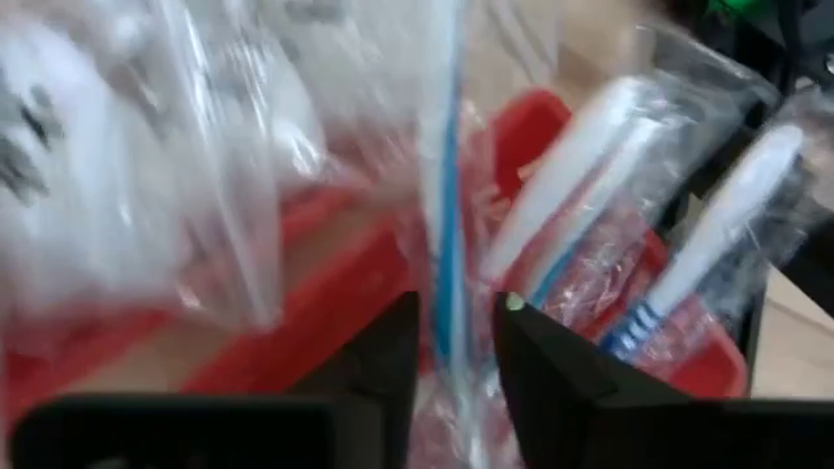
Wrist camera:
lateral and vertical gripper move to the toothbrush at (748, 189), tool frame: Right: 8.3 cm / up: 2.7 cm.
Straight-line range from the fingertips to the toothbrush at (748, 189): 9.0 cm.
